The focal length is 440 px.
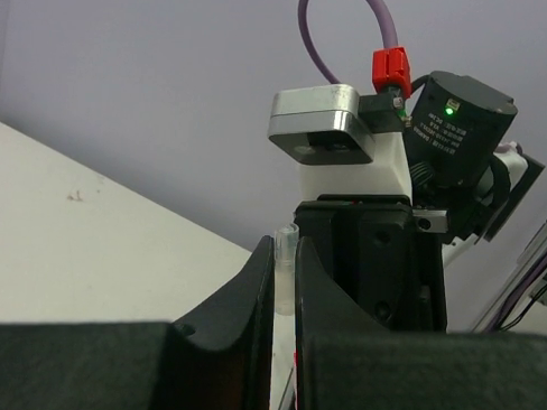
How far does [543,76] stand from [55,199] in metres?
0.787

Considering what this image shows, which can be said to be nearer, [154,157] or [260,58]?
[260,58]

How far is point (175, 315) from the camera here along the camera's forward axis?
3.40 inches

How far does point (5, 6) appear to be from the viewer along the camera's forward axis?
815 millimetres

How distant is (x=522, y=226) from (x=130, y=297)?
2.046ft

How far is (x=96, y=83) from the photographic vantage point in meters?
0.832

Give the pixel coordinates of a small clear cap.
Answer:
(285,255)

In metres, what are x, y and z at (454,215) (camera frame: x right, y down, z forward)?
(0.130, 0.008, 0.304)

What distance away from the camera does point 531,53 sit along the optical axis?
60.0 centimetres

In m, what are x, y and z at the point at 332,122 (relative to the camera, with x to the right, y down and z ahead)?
(0.025, -0.035, 0.182)

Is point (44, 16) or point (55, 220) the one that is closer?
point (55, 220)

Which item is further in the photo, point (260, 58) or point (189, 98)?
point (189, 98)

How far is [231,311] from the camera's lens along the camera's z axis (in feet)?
0.307

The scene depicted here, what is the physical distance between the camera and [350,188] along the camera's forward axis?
0.219m

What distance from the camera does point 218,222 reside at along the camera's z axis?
86.4 centimetres

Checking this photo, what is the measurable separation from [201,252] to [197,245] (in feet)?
0.060

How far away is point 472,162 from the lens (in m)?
0.251

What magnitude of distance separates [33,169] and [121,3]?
0.326m
